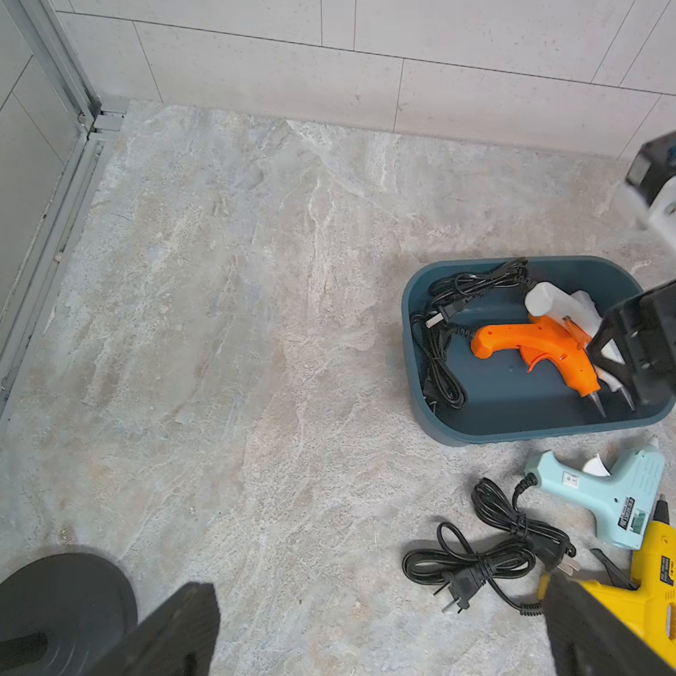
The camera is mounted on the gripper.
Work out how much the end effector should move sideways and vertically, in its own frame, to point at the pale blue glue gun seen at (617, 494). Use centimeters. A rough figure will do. right 21 centimeters, down 16 centimeters
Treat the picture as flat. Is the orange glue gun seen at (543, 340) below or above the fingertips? above
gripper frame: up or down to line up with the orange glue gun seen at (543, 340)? down
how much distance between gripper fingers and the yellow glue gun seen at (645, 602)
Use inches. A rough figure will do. 13 inches
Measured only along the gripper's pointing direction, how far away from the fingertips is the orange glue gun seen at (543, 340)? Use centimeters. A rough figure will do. 30 centimeters
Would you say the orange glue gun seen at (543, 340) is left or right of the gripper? right
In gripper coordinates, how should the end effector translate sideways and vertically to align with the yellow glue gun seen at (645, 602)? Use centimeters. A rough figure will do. right 21 centimeters, down 21 centimeters
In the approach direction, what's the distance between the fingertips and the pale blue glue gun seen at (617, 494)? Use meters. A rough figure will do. 0.20 meters
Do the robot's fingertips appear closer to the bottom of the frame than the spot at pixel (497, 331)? yes
